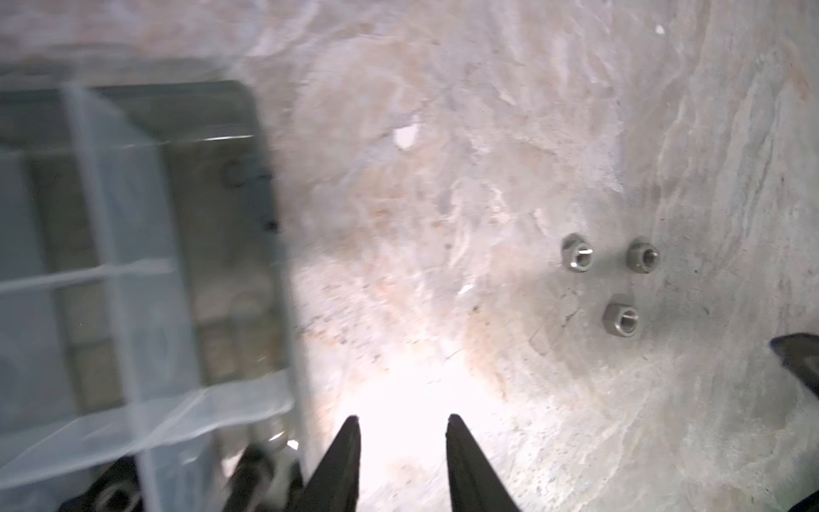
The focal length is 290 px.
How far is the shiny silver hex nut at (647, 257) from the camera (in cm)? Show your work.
True size: about 2.6 cm
Opposite edges: (626, 257), (659, 257)
Apparent size = 659 - 626 = 33 px
Distance = focal length * true size / apparent size = 290 * 2.6 / 33 = 22.8 cm
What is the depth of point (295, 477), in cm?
19.2
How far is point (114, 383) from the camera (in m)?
0.169
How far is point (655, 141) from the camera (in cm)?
24.9
